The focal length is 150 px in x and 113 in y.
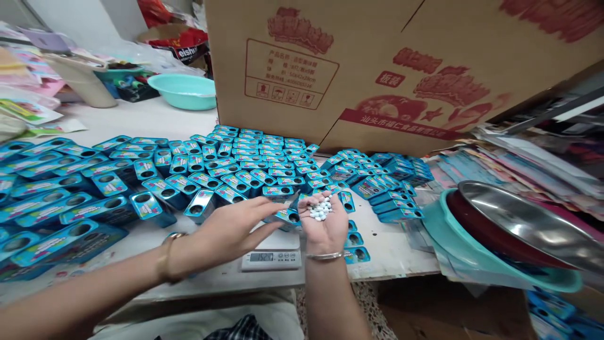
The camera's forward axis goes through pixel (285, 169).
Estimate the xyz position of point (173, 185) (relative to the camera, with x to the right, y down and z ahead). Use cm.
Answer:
(-25.9, 4.8, 33.9)

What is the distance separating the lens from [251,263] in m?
0.317

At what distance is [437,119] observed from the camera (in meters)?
0.536

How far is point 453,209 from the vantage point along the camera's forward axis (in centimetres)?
40.9

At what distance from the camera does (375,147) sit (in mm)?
668

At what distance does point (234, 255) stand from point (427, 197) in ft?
2.513

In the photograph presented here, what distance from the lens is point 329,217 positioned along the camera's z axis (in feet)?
0.847

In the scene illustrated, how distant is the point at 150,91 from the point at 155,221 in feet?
2.613

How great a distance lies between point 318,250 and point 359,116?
54.7cm

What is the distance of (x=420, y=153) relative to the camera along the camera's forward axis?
2.380 ft

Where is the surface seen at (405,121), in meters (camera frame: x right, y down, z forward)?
(0.445, -0.235, 0.546)

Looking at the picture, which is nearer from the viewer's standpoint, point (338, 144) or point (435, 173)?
point (338, 144)

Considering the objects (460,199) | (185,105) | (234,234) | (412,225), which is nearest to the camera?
(234,234)

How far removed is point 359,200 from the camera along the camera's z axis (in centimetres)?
54.9

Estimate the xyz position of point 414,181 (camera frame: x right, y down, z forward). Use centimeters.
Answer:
(56.4, 6.8, 64.5)

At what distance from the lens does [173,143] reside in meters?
0.434

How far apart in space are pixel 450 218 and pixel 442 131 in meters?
0.482

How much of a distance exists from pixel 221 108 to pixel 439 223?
0.812m

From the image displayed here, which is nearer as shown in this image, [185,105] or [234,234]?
[234,234]

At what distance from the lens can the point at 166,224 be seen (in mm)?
341

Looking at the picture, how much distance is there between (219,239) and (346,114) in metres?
0.571

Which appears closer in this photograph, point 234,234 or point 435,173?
point 234,234

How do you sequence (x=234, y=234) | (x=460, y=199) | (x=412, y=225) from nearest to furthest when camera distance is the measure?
(x=234, y=234) < (x=460, y=199) < (x=412, y=225)
